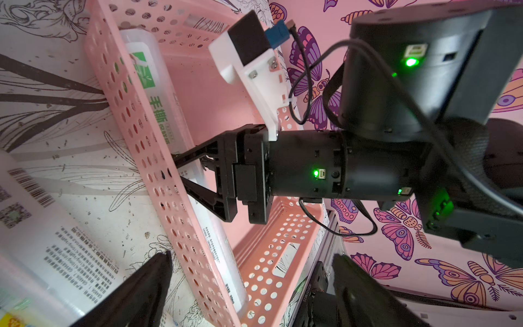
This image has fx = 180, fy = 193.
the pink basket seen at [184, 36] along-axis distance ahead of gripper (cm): 20
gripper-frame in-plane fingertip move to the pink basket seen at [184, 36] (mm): left: 83, then up: 113
